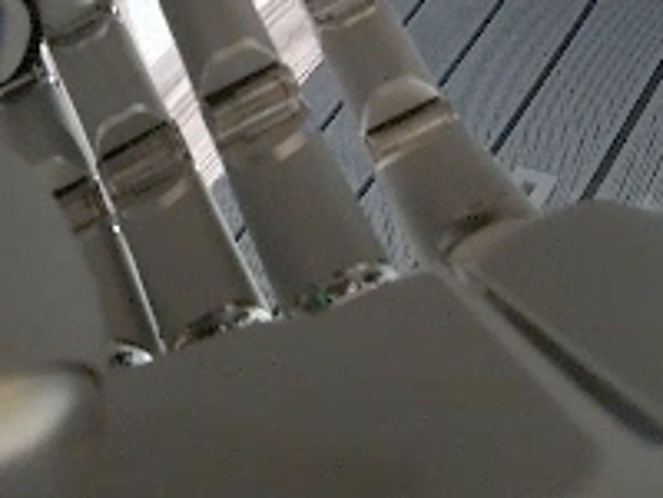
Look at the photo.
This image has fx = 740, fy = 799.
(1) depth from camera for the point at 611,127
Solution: Around 1668 mm.
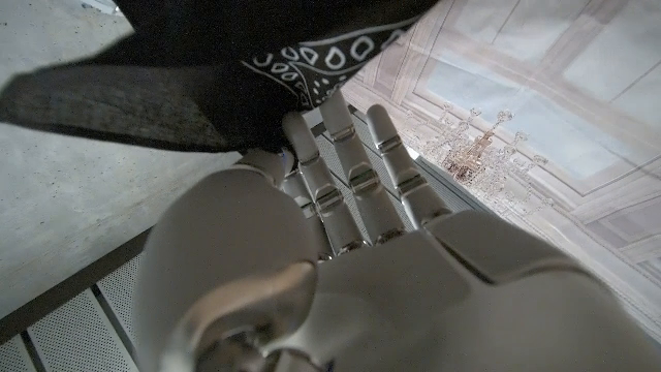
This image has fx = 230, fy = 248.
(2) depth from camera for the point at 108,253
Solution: Around 958 mm.
